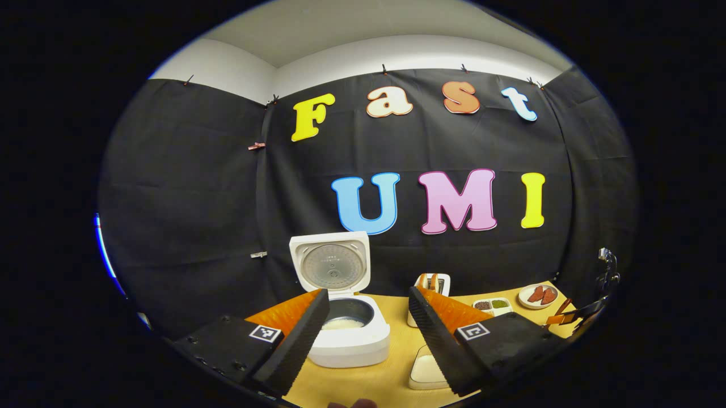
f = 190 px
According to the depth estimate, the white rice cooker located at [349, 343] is 28.3 cm from the camera.
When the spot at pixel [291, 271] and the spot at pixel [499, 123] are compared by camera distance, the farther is the spot at pixel [291, 271].
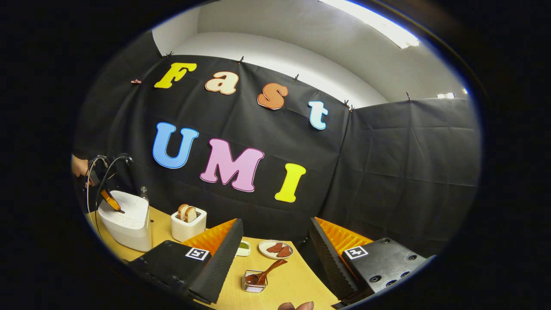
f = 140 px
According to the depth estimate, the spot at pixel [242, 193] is 85.1 cm from the camera.
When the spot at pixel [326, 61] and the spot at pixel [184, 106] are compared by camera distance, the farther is the spot at pixel [326, 61].
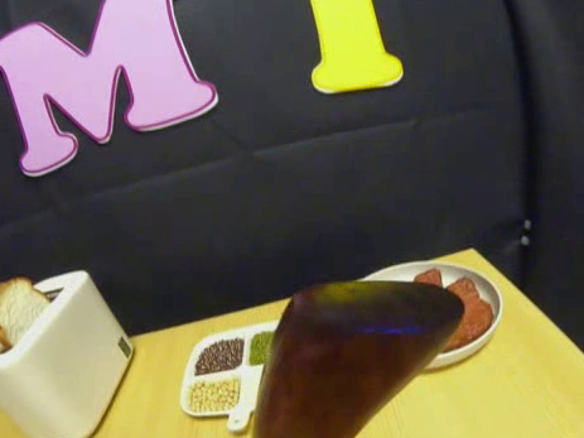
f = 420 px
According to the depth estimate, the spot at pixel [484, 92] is 67.4 cm from the camera.
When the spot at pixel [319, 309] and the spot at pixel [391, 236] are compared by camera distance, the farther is the spot at pixel [391, 236].
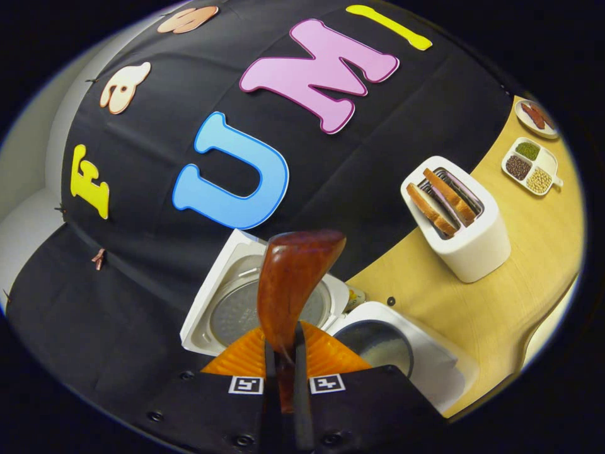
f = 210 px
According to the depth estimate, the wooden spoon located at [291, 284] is 8.4 cm from the camera.
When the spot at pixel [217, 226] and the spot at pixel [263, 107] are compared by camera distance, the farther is the spot at pixel [217, 226].
